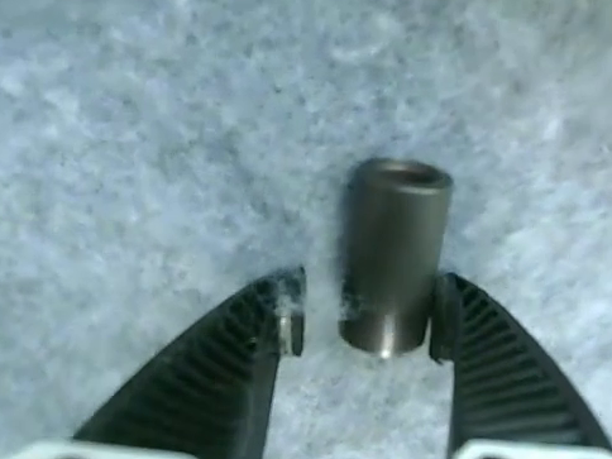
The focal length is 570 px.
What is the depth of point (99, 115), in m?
0.109
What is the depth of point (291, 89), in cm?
10.8
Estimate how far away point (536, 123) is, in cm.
11.0
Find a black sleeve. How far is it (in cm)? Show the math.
Position in the image: (393, 248)
Endpoints: (371, 353), (403, 159)
Span in the image = √((403 − 371)² + (353 − 159)²) = 197 px
Physical span ≈ 3.8 cm
Depth = focal length × physical span ÷ span in the image = 570 × 3.8 ÷ 197 = 11.0 cm
